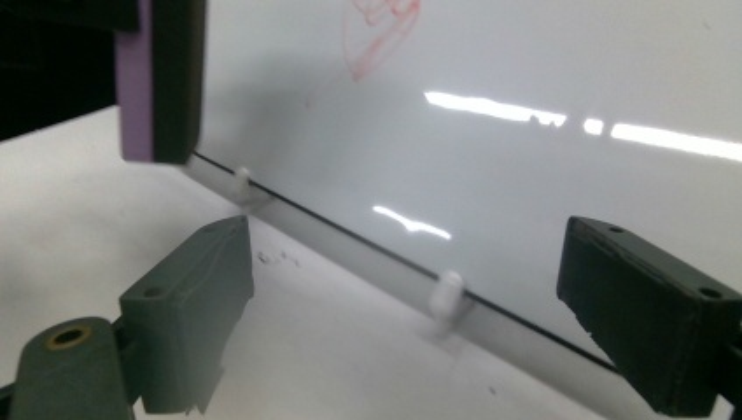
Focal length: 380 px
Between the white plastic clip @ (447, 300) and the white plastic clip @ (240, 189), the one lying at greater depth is the white plastic clip @ (240, 189).
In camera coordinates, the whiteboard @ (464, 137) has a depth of 19 centimetres.
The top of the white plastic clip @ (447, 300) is 3 centimetres above the work surface.
